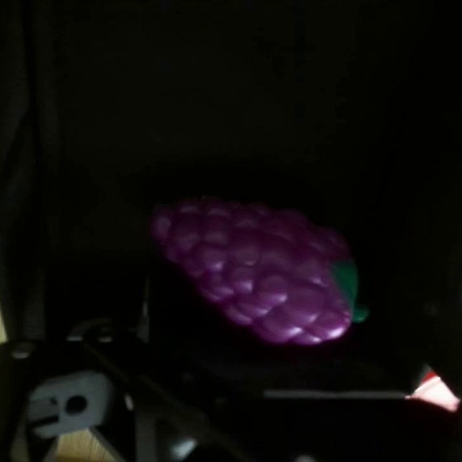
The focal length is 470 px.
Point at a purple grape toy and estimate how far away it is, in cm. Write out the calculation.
Location: (267, 264)
Opposite edges: (170, 260), (356, 285)
Size in pixels = √((356 − 170)² + (285 − 260)²) = 188 px
Real size ≈ 6.4 cm
Distance = focal length × real size ÷ size in pixels = 470 × 6.4 ÷ 188 = 16.0 cm
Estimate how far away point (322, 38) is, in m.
0.157
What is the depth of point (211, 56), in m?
0.155
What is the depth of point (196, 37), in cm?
15.1
